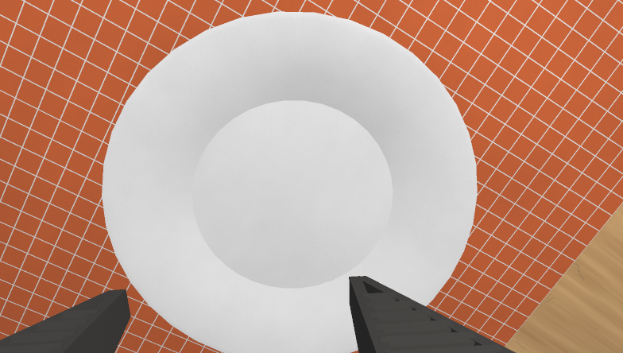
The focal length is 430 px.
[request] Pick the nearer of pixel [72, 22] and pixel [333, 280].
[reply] pixel [72, 22]
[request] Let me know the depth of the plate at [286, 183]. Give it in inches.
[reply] 9.0
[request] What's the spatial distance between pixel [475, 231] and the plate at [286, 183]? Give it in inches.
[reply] 4.5
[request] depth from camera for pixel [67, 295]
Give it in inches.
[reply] 9.6
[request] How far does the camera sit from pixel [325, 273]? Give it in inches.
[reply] 9.7
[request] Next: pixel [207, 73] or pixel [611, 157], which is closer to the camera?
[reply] pixel [207, 73]
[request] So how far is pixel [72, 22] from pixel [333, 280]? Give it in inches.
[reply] 7.4
